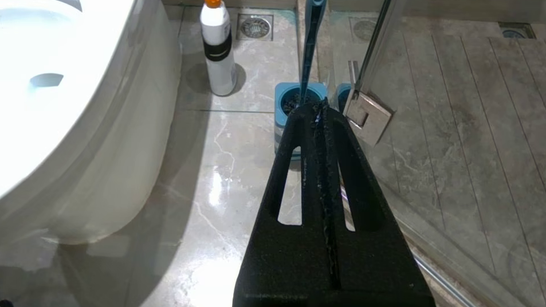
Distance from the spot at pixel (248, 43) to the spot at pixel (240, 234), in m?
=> I get 0.475 meters.
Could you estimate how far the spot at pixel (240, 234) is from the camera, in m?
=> About 0.713 meters.
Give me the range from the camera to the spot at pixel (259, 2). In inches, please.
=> It's roughly 37.2 inches from the lens.
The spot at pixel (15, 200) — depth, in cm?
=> I'd estimate 35.2 centimeters.
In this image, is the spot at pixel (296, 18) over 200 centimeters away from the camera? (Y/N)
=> N
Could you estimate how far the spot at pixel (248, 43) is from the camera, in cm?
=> About 91.3 centimeters from the camera.
